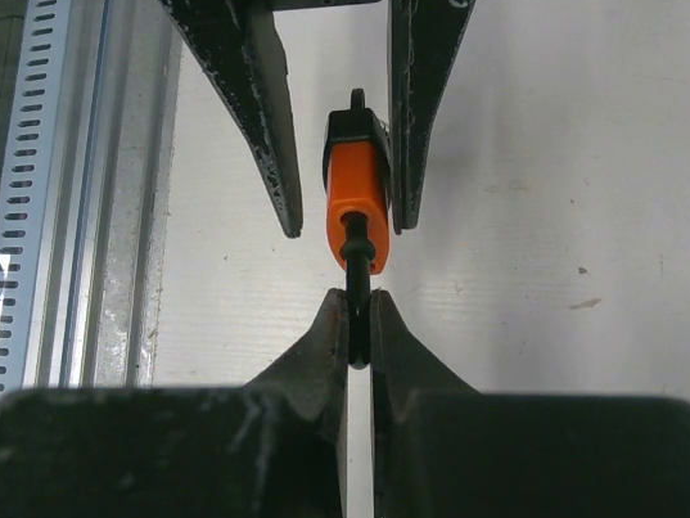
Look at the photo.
* **pixel (661,327) z distance from camera (centimeters):** 22.9
* **far object pixel (546,196) vs pixel (348,239):** pixel (546,196)
* **camera-to-pixel (626,212) distance (centimeters):** 23.9
* **farther target (pixel (184,198), pixel (617,343)):** pixel (184,198)
* **pixel (230,270) distance from lens (centimeters):** 28.7
